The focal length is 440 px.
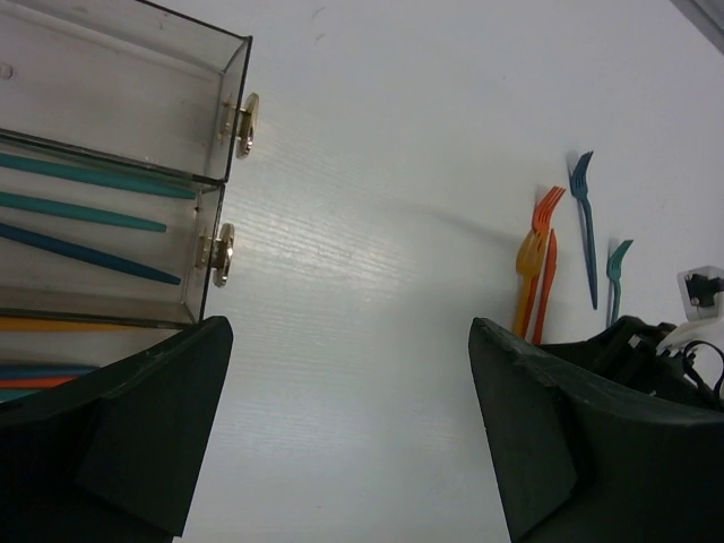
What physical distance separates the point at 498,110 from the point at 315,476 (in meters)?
0.35

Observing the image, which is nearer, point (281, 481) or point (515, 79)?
point (281, 481)

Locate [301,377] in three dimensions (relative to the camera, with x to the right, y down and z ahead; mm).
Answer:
(-49, 77, 340)

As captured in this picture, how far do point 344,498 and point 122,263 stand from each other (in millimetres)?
258

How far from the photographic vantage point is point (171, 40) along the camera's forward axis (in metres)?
0.26

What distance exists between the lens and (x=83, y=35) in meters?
0.25

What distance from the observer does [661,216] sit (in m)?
0.53

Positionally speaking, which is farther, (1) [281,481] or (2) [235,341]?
(1) [281,481]

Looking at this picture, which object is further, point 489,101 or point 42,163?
point 489,101

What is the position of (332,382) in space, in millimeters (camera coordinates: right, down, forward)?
(-26, 84, 353)

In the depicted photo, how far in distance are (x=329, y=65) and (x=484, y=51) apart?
0.491 feet

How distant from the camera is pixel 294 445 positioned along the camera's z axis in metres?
0.34

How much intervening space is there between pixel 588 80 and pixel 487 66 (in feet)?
0.45

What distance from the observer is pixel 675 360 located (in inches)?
13.06

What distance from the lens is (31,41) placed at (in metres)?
0.24

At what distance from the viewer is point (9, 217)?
242 mm

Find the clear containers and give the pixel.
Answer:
[221,125]

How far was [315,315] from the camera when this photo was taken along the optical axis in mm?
339
